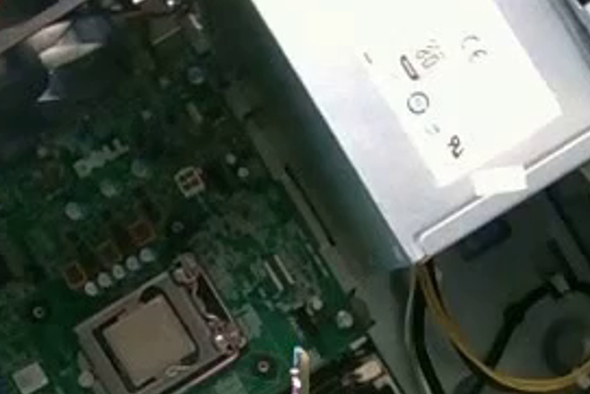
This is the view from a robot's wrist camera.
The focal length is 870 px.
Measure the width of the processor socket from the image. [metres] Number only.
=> 0.066
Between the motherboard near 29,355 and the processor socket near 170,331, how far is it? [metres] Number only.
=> 0.067
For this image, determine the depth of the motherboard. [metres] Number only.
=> 0.397
